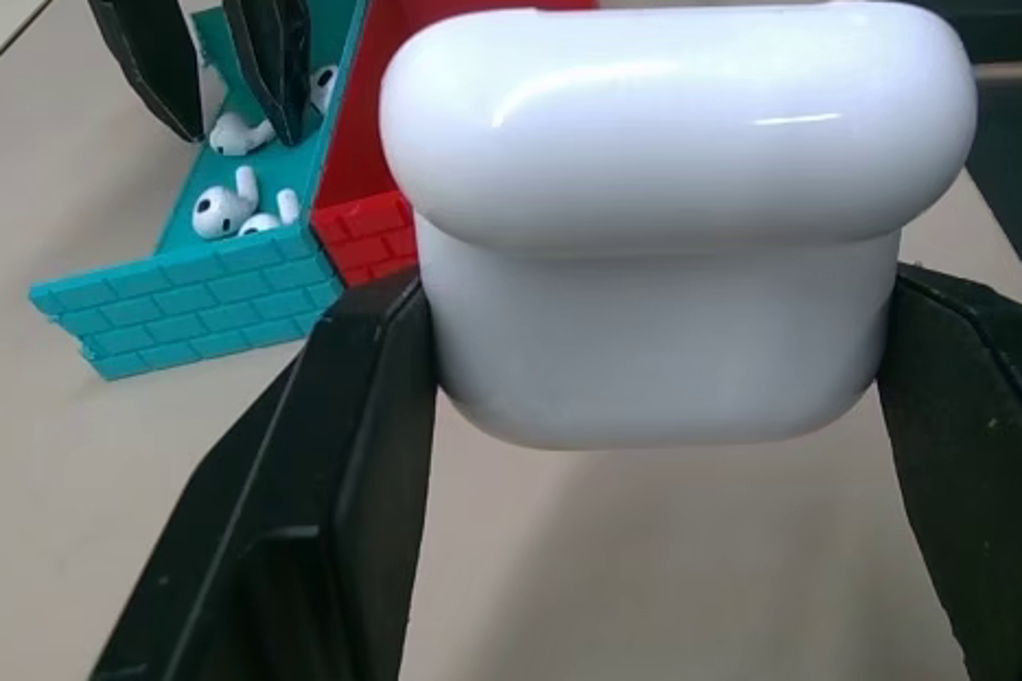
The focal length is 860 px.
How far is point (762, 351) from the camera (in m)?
0.088
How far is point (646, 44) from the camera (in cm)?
7.2
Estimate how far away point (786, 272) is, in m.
0.084
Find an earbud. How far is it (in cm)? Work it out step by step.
Position in the image: (219, 211)
Opposite edges: (193, 229), (257, 186)
Apparent size = sqrt((257 - 193)^2 + (229 - 186)^2) = 77 px
Physical size: about 2.2 cm
Depth = focal length * physical size / apparent size = 860 * 2.2 / 77 = 24.6 cm
